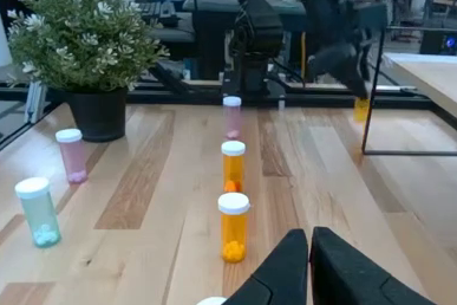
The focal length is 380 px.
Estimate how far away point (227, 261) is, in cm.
35.2
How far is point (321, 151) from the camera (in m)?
0.577
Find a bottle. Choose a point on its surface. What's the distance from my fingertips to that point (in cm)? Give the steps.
Where the fingertips would meet: pixel (311, 245), depth ~ 10.9 cm
Bottle: pixel (33, 188), depth ~ 33.2 cm
Forward = object depth - fingertip depth = 33.2 - 10.9 = 22.3 cm
Right of the fingertips ~ -22.1 cm
Down from the fingertips ~ -1.1 cm
Straight-line distance = sqrt(forward**2 + right**2 + down**2) = sqrt(22.3**2 + (-22.1)**2 + (-1.1)**2) = 31.4 cm
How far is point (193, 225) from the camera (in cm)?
39.9
